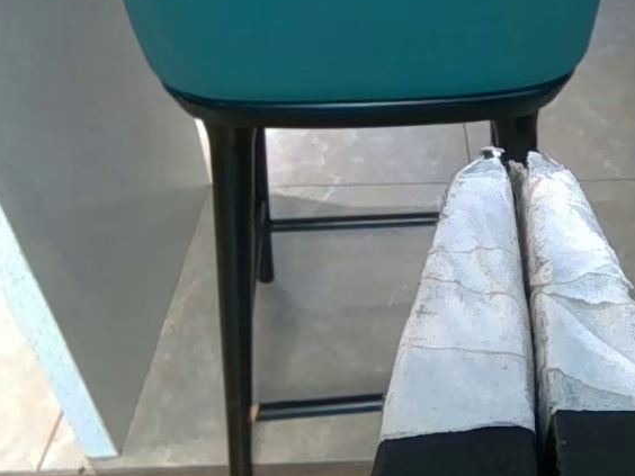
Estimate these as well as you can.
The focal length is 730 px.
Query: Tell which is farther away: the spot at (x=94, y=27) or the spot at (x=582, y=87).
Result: the spot at (x=582, y=87)
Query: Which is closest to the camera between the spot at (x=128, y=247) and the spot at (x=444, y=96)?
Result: the spot at (x=444, y=96)
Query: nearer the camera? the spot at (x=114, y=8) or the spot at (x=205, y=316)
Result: the spot at (x=114, y=8)
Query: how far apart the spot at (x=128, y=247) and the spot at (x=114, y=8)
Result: 329 mm
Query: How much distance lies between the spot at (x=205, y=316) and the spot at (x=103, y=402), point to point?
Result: 262 mm
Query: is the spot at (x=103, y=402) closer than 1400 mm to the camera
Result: yes
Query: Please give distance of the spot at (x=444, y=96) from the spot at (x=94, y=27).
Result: 570 mm
